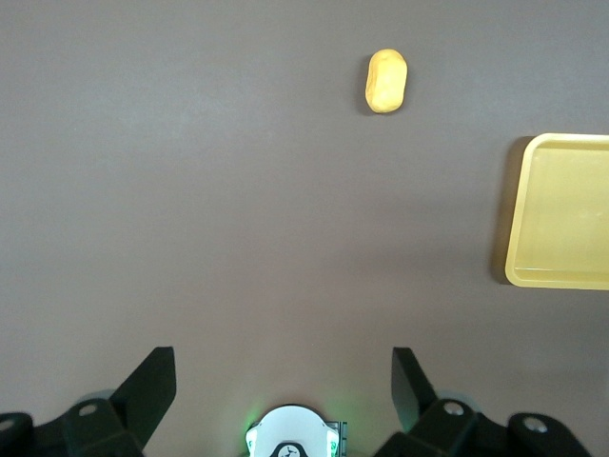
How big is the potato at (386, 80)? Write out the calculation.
True span: about 9.1 cm
Endpoints: (381, 112), (391, 50)
Span in pixels = sqrt((391 - 381)^2 + (112 - 50)^2) = 63 px
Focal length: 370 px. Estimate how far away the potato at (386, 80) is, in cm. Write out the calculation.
Distance from the camera = focal length * true span / span in pixels = 370 * 9.1 / 63 = 53.4 cm
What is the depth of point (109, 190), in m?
0.654
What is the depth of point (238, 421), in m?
0.753
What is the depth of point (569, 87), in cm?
59.7
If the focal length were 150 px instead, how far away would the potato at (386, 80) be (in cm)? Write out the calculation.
Distance from the camera = focal length * true span / span in pixels = 150 * 9.1 / 63 = 21.7 cm
